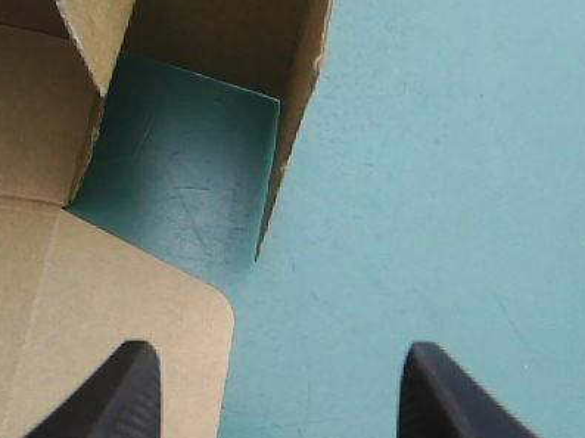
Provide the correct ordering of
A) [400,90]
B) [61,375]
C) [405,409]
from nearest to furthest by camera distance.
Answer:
[405,409] → [61,375] → [400,90]

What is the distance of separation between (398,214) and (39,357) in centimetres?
20.1

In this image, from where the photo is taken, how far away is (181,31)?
36.7 cm

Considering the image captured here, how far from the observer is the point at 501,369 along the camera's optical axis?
15.30 inches

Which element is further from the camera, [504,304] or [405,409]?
[504,304]

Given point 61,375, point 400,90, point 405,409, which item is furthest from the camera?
point 400,90

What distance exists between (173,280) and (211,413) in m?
0.07

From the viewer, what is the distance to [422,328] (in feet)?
1.27

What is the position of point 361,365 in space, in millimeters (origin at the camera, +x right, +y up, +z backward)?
(35, -75, -377)

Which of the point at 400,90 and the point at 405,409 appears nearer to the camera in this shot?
the point at 405,409

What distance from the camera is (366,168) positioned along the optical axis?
0.41 metres

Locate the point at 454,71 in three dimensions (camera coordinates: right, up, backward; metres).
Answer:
(0.097, 0.089, -0.439)

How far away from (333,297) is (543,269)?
0.394ft

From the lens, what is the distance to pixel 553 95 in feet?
1.46

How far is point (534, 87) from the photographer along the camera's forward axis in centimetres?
44.5

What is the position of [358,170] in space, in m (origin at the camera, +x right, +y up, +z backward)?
(0.037, 0.027, -0.410)

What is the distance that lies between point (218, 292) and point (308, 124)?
111 millimetres

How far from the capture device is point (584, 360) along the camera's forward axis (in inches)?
15.66

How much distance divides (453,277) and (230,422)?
0.14m

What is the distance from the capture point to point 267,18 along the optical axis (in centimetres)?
33.8

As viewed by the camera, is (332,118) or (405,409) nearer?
(405,409)

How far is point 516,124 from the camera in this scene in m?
0.43

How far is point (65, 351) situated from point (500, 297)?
0.749ft
